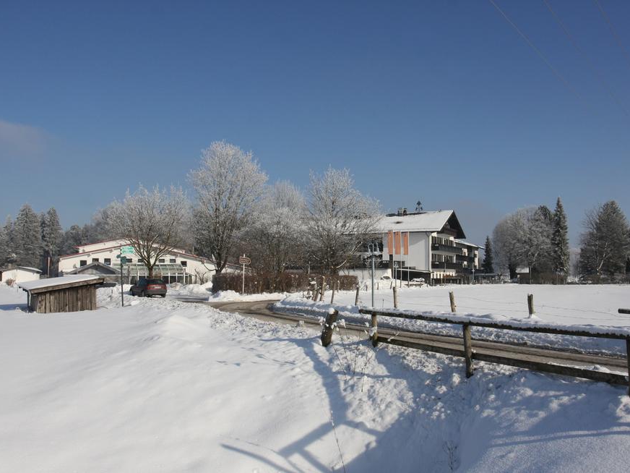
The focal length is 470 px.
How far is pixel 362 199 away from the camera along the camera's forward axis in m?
48.3

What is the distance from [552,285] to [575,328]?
61883 mm

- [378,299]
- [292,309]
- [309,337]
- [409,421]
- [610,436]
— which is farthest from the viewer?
[378,299]

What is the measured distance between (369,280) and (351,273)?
34.2ft

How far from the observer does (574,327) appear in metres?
6.79

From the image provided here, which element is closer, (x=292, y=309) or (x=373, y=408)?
(x=373, y=408)

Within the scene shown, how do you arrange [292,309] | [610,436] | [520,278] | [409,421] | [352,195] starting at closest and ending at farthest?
[610,436] → [409,421] → [292,309] → [352,195] → [520,278]

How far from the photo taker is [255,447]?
7.00 metres

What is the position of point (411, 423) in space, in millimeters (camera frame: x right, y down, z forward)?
(1492, 2894, 7301)

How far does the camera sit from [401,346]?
9.66 m

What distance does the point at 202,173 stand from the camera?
44774 millimetres

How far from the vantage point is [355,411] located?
779cm

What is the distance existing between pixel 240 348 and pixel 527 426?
6.78 metres

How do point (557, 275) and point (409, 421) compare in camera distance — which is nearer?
point (409, 421)

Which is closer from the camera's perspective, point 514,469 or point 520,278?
point 514,469

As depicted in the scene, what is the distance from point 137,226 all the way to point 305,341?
143 ft

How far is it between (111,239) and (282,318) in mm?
52378

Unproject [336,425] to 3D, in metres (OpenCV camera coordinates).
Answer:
(0.34, 3.03, 7.54)

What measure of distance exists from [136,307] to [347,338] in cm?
1268

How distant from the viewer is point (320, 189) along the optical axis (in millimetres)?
48573

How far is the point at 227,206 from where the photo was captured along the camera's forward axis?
148 feet

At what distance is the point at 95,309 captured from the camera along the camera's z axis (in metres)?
21.1

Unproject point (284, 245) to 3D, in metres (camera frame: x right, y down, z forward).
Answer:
(-3.35, 0.98, 50.96)
